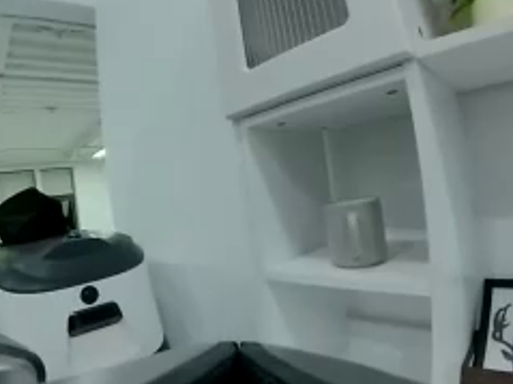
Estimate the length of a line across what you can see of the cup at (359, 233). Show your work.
Real size ≈ 8.1 cm
Opposite edges: (328, 237), (385, 230)
Size in the image = √((385 - 328)² + (237 - 230)²) = 57 px
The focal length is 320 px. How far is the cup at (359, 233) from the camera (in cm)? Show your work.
Distance from the camera = focal length × real size / size in the image = 320 × 8.1 / 57 = 45.5 cm
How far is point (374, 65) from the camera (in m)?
0.334
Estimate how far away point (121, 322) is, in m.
0.899
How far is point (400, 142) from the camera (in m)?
0.548
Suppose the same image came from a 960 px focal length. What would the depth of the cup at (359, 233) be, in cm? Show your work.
Distance from the camera = focal length × real size / size in the image = 960 × 8.1 / 57 = 136.4 cm
